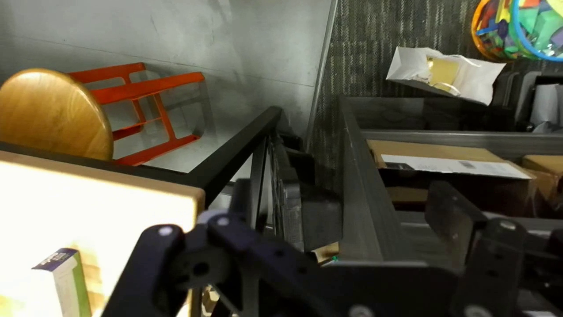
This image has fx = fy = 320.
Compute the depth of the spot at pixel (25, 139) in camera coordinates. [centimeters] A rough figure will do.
Approximately 87cm
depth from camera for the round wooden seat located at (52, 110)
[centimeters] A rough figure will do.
Approximately 84cm
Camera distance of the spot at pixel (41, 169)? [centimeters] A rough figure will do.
Approximately 49cm
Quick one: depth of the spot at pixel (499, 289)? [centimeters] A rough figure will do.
Approximately 8cm
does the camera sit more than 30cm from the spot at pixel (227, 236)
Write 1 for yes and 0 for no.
0
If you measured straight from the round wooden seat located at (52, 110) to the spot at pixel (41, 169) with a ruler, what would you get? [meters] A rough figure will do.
Approximately 0.44m
